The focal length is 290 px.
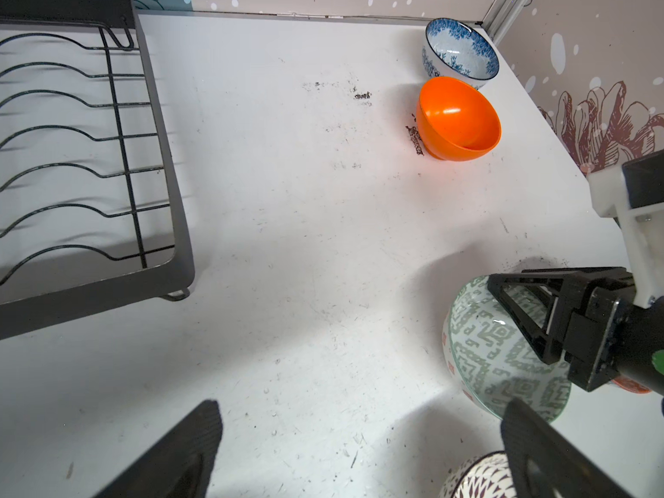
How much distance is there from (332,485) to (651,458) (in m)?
0.351

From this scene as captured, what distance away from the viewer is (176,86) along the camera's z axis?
33.3 cm

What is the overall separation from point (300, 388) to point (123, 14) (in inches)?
14.99

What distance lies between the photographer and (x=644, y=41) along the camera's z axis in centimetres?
38.6

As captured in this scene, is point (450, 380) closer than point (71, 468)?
No

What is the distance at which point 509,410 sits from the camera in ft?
0.285

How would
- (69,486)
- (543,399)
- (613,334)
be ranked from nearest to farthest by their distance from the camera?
(613,334), (69,486), (543,399)

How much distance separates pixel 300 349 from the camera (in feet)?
0.845

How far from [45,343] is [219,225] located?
0.462ft

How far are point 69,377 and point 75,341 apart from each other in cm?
2.2

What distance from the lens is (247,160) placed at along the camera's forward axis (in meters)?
0.318

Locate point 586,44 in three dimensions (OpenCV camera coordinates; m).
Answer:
(0.434, -0.327, 0.452)

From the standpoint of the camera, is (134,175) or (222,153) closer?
(134,175)

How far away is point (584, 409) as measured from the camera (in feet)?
0.947

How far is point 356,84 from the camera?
1.318ft

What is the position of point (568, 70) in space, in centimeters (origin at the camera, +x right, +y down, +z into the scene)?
(43.2, -30.5, 48.6)

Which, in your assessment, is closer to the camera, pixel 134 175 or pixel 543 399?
pixel 543 399

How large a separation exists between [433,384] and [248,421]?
0.164m

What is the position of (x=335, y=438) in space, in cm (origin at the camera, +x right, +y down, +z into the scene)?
(0.3, 14.3, 23.7)

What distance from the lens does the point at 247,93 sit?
1.156ft

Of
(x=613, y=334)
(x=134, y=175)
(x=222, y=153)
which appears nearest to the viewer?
(x=613, y=334)

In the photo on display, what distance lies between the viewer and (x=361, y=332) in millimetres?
274

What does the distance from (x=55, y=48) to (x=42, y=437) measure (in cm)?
32.4
